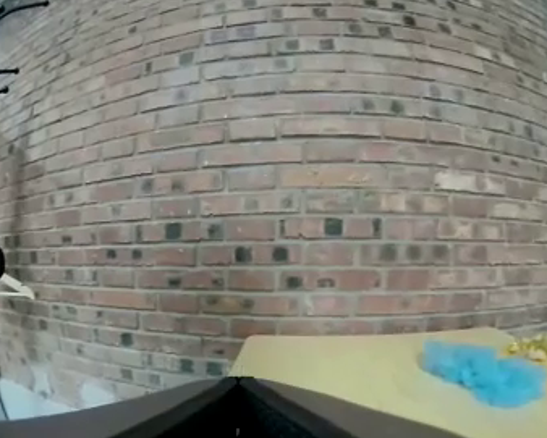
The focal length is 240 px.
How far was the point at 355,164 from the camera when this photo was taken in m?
0.558

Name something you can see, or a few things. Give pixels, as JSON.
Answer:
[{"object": "yellow scrap", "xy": [528, 348]}]

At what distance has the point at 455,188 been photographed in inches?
21.53

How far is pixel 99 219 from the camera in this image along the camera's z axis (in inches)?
22.46

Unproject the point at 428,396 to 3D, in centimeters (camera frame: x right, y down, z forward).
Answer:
(22.2, 23.3, 25.9)

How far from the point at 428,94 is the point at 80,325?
45.71 inches

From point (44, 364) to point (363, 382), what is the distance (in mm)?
1012

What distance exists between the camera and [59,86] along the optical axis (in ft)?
1.996

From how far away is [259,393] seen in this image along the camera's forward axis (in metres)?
0.085

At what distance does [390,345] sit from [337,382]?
198 millimetres

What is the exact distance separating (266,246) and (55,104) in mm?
834

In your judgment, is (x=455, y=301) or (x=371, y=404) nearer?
(x=371, y=404)

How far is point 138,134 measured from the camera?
581 millimetres

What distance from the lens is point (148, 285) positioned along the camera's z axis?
55.3 centimetres

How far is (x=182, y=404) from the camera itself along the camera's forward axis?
69mm

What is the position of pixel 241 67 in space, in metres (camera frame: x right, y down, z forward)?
(-0.071, -0.390, 0.584)

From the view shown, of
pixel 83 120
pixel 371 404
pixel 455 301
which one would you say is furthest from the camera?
pixel 83 120

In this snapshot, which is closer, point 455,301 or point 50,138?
point 455,301
